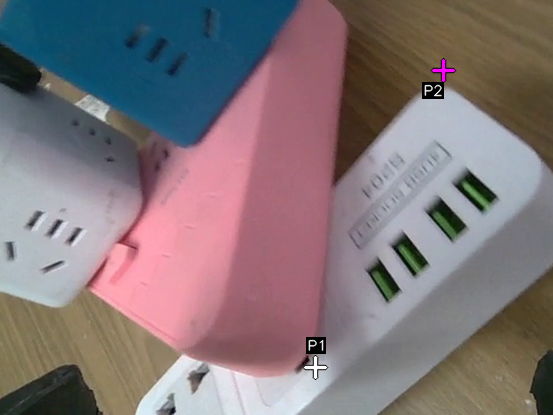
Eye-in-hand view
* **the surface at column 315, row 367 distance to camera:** 12.3 cm
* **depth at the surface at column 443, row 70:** 15.7 cm
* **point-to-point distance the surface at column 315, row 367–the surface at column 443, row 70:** 10.6 cm
